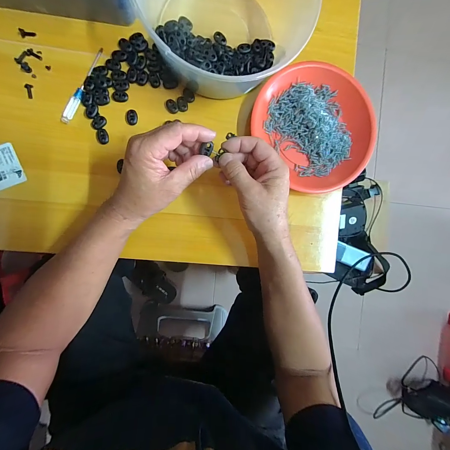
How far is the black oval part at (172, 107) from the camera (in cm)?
35.8
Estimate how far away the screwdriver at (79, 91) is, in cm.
34.2
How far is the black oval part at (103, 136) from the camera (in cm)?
34.8
